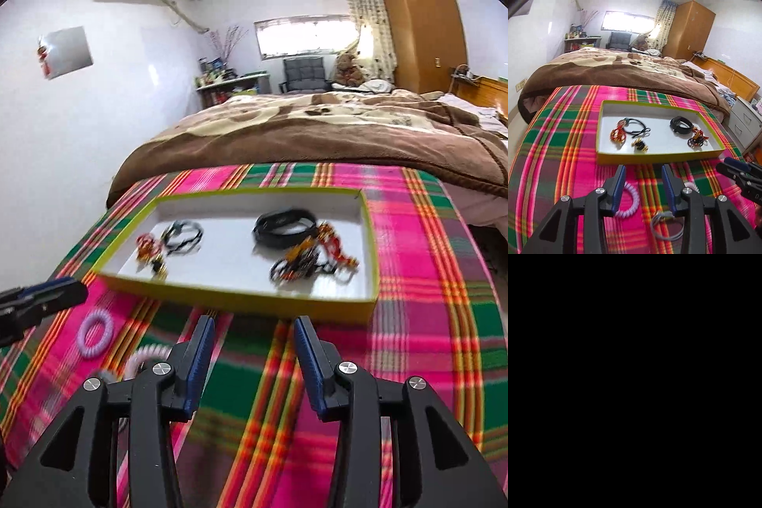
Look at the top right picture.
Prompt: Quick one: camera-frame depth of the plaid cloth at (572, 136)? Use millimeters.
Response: 214 millimeters

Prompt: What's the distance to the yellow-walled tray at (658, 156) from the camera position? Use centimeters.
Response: 19 centimeters

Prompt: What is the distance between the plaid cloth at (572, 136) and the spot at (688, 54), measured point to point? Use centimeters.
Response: 247 centimeters

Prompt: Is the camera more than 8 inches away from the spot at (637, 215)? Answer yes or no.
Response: no

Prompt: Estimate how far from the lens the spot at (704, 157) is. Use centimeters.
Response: 23 centimeters

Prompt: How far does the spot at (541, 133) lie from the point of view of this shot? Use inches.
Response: 8 inches

